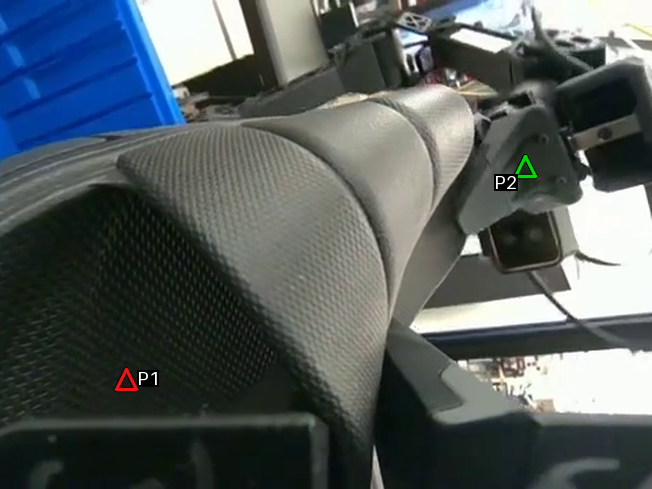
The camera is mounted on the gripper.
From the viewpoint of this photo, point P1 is 9.7 centimetres away.
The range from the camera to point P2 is 25.7 centimetres.
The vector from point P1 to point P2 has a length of 23.8 centimetres.
